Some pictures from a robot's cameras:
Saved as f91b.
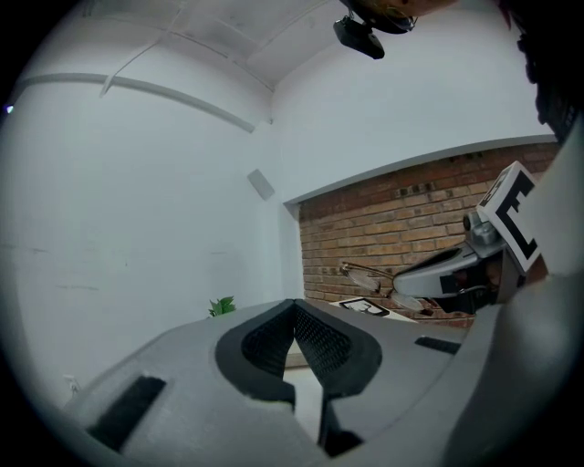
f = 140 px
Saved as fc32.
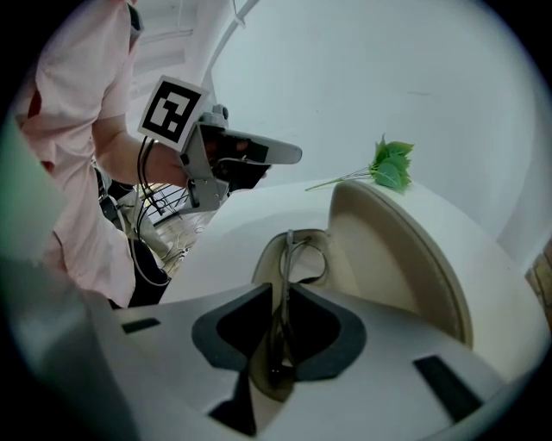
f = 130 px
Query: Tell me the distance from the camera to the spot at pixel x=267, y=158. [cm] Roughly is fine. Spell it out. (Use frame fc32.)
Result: Sixteen centimetres.
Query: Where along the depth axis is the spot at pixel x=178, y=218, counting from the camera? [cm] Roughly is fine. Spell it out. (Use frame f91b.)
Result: Sixty-one centimetres.
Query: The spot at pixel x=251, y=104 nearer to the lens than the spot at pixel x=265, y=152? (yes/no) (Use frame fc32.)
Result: No.
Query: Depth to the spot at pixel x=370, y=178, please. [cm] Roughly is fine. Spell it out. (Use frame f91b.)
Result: Seventy-four centimetres.
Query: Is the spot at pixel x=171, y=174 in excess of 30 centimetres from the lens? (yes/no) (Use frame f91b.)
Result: Yes.
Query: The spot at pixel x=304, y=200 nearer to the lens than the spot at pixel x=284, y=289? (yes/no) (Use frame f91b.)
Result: No.
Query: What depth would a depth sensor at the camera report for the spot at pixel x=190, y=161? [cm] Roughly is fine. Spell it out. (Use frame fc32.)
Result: Twelve centimetres.
